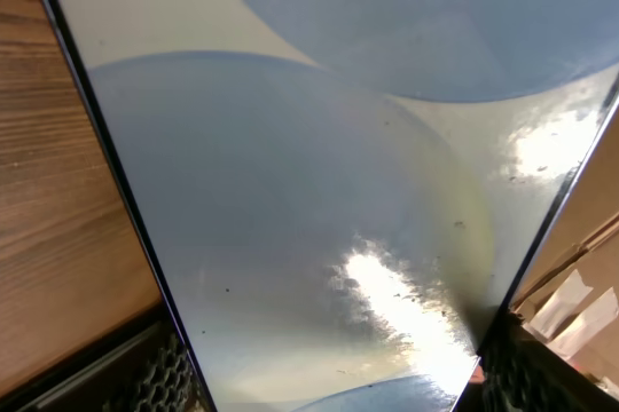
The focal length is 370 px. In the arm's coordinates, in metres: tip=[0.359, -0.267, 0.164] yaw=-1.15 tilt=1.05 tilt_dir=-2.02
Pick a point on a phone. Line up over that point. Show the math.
Phone: pixel (349, 139)
Spot straight below the gripper: (319, 338)
Offset right in the image ≈ 0.025 m
Offset up in the image ≈ 0.048 m
Image right, in the arm's axes = (cos(yaw), sin(yaw)) = (cos(-1.15), sin(-1.15)) = (0.408, -0.913)
Image up, in the arm's axes = (-sin(yaw), cos(yaw)) = (0.913, 0.408)
Move = offset right × image right + offset up × image up = 0.025 × (0.408, -0.913) + 0.048 × (0.913, 0.408) = (0.054, -0.003) m
Goal = tip + move = (0.359, -0.267) + (0.054, -0.003) = (0.413, -0.270) m
Distance to move = √(0.054² + (-0.003)²) = 0.054 m
Already lined up (within 0.02 m)? 0.054 ≥ 0.02, so no
